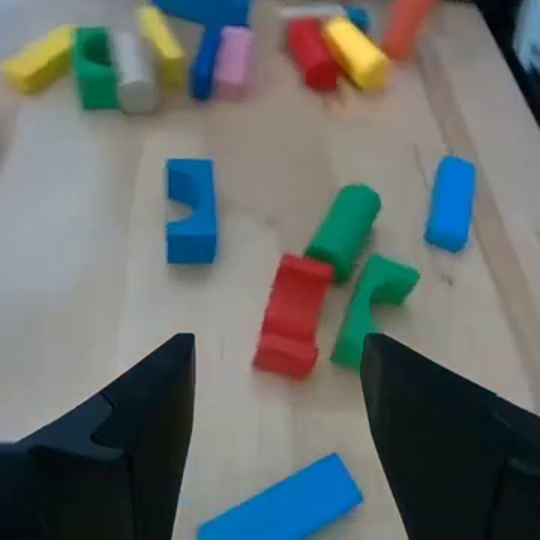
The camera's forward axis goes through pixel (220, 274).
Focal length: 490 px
- Give the 3D coordinates of the green bar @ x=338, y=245 relative to the camera origin, in meters, with the axis convention x right, y down, z forward.
= (0.069, -0.018, 0.284)
